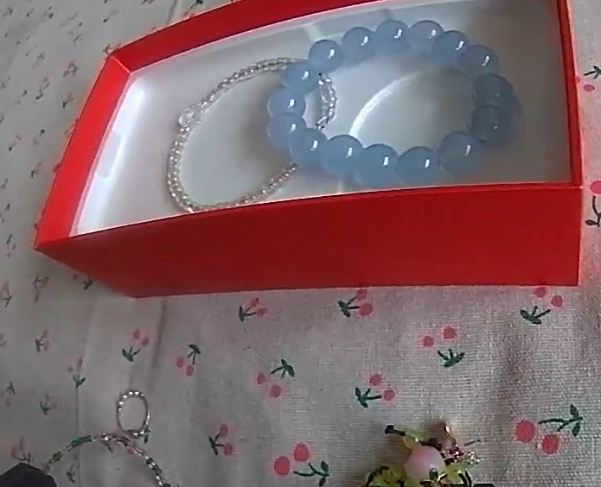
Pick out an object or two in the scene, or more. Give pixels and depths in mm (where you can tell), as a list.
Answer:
- clear bead bracelet (220, 147)
- blue bead bracelet (391, 103)
- red box (339, 241): 142 mm

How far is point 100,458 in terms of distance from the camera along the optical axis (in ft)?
0.639

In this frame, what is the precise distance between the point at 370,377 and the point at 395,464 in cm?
2.8

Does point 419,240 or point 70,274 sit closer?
point 419,240

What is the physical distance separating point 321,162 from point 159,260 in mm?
62

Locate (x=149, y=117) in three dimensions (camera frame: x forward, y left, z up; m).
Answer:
(0.208, 0.062, 0.053)

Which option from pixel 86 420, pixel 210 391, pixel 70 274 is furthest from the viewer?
pixel 70 274

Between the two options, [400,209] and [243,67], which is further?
[243,67]

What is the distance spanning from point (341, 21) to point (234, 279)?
95 millimetres

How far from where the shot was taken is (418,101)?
0.503ft

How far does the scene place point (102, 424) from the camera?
0.658 ft

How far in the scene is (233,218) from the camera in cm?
13.7

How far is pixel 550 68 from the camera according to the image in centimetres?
12.9

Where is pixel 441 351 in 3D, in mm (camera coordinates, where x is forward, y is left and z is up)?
(150, -41, -32)

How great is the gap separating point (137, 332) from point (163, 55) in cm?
11.3

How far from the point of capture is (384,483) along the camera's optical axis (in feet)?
0.457

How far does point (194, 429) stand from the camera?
0.181m

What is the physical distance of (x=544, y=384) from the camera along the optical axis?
0.429 ft
